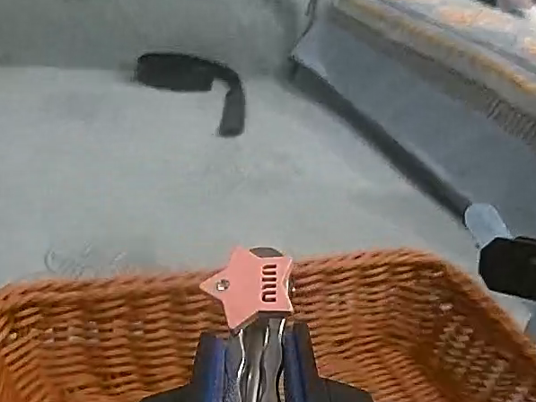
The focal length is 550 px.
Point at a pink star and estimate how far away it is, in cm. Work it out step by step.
Position in the image: (251, 286)
Endpoints: (212, 295), (290, 272)
Size in pixels = √((290 - 212)² + (295 - 272)²) = 81 px
Real size ≈ 2.1 cm
Distance from the camera = focal length × real size / size in pixels = 550 × 2.1 / 81 = 14.3 cm
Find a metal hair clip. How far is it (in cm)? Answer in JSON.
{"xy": [251, 380], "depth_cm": 12.1}
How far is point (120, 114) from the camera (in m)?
0.73
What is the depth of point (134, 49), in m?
0.98
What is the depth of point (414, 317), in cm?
34.4
